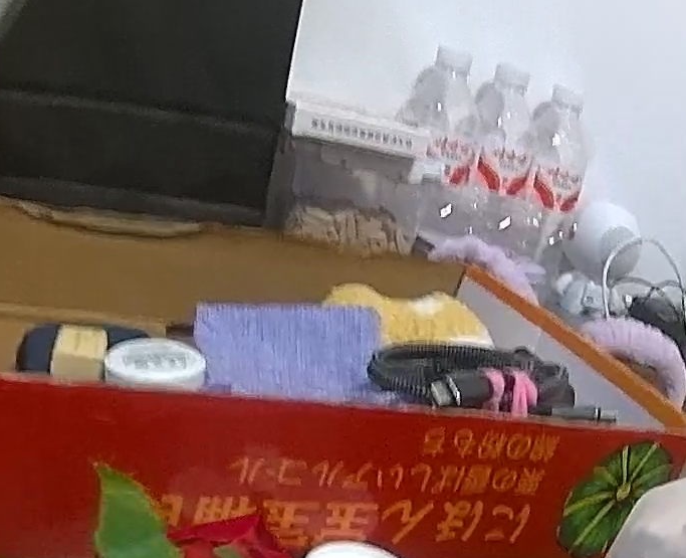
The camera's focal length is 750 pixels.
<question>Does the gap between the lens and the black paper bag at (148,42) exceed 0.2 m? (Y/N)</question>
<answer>Y.</answer>
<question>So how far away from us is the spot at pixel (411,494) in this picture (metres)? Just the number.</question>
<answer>0.251</answer>
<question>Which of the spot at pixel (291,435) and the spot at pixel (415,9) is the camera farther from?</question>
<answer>spot at pixel (415,9)</answer>
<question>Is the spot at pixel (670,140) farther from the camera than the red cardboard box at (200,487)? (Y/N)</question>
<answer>Y.</answer>
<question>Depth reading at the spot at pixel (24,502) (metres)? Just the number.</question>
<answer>0.204</answer>
